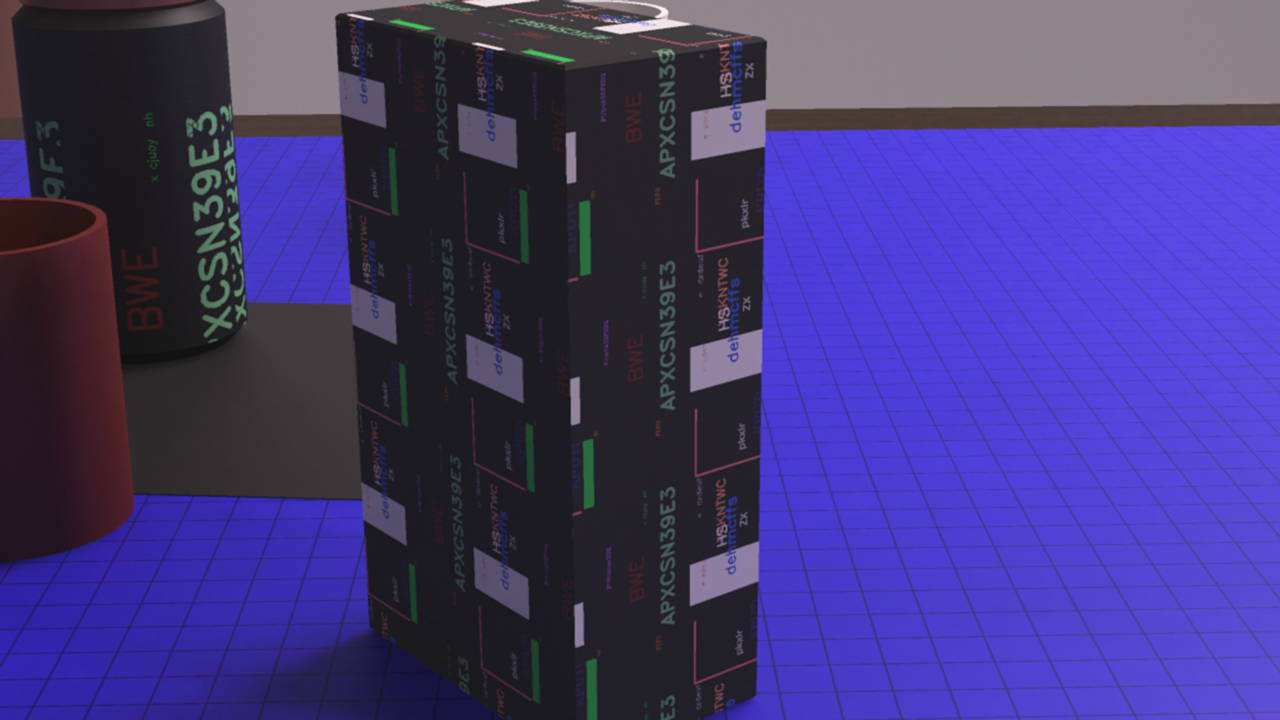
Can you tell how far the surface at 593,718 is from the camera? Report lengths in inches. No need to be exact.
18 inches

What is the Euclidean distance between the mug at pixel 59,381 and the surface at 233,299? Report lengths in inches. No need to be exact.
8 inches

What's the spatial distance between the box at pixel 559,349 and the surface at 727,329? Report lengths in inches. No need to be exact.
2 inches

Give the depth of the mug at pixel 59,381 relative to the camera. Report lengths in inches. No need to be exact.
22 inches

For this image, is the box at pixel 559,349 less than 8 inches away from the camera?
no

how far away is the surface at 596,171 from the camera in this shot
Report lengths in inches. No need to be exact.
16 inches

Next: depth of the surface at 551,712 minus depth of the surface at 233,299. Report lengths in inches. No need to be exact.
-12 inches

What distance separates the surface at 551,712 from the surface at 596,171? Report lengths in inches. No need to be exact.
5 inches

